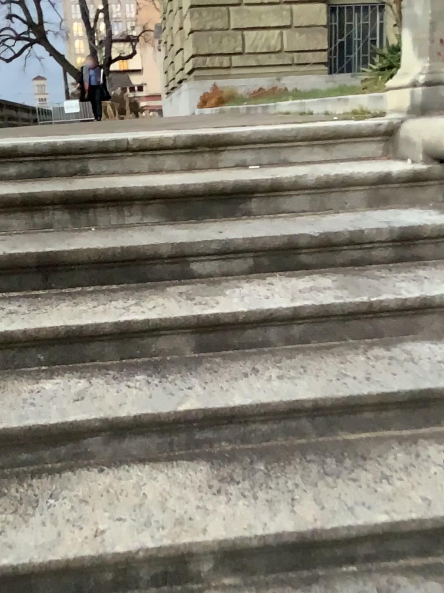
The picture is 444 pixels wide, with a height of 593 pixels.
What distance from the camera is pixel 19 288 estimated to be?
213 centimetres

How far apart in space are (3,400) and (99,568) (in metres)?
0.52

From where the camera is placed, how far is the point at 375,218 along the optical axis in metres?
2.28

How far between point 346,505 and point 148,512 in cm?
42

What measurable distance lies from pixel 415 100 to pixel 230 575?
2295 millimetres

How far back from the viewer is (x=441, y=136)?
227 cm

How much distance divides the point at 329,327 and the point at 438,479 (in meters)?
0.62

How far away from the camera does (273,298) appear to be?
2.04 m

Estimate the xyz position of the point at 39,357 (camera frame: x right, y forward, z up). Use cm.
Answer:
(-52, 197, -17)

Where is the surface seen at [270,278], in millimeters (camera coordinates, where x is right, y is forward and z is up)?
(150, 2164, 56)

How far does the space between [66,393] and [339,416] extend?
70cm

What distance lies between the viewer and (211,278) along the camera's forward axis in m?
2.17

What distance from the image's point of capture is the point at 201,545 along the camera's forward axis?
1.44m

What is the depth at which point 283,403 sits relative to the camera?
5.63ft

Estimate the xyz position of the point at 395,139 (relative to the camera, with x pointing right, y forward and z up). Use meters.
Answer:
(0.69, 2.80, 0.63)

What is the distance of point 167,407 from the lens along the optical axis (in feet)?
5.61

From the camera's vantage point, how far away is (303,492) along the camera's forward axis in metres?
1.53

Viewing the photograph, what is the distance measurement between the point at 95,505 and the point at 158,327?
670mm
